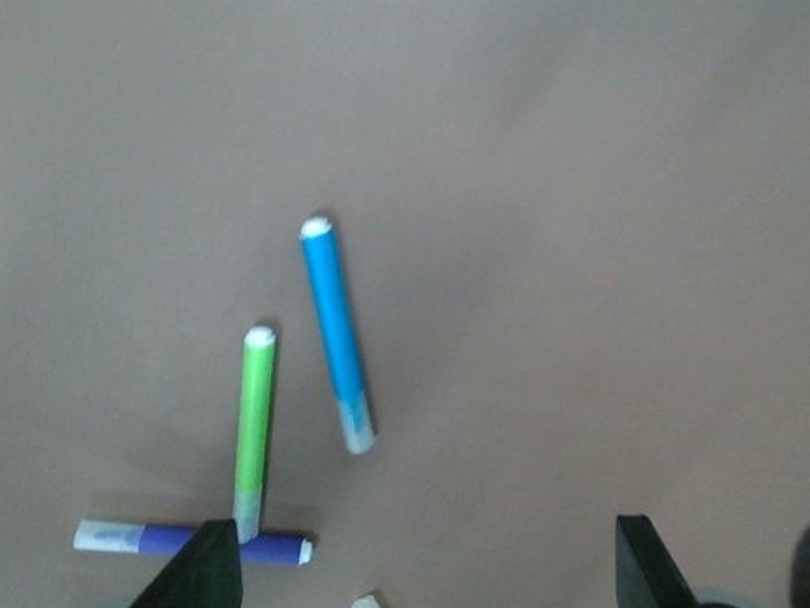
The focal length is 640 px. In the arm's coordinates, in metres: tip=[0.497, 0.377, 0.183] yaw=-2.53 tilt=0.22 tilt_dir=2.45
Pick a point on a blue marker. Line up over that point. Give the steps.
Blue marker: pixel (318, 233)
Spot straight below the gripper: (424, 291)
Error right in the picture ≈ -0.052 m
Error up in the picture ≈ 0.036 m
Picture right, in the arm's axes = (cos(yaw), sin(yaw)) = (cos(-2.53), sin(-2.53)) = (-0.819, -0.574)
Picture up, in the arm's axes = (-sin(yaw), cos(yaw)) = (0.574, -0.819)
Move = error right · picture right + error up · picture up = -0.052 · (-0.819, -0.574) + 0.036 · (0.574, -0.819) = (0.063, 0.000) m
New position = tip + move = (0.497, 0.377) + (0.063, 0.000) = (0.560, 0.377) m
Length of the move = √(0.063² + 0.000²) = 0.063 m
Lined up before moving (within 0.02 m)? 0.063 ≥ 0.02, so no
